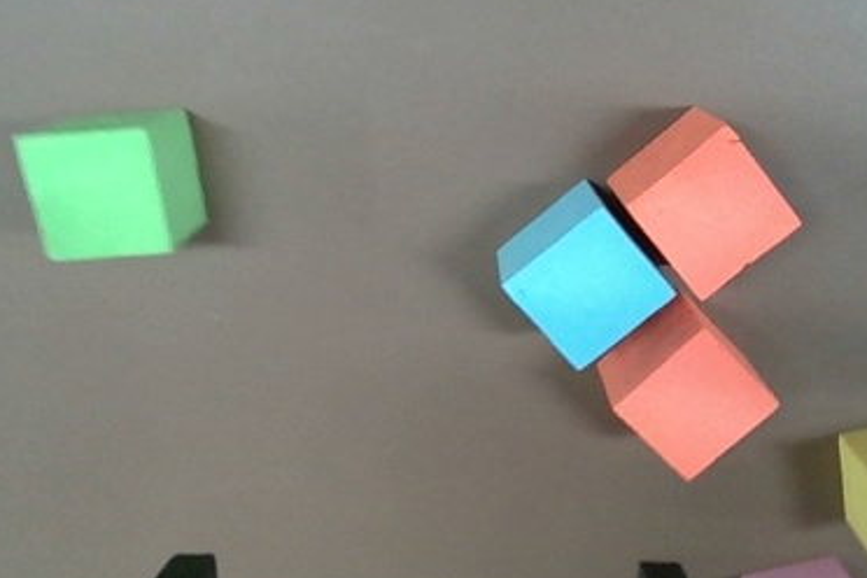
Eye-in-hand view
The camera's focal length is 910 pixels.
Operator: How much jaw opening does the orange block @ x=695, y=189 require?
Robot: It measures about 5.9 cm.
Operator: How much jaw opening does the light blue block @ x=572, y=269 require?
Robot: It measures about 6.0 cm.
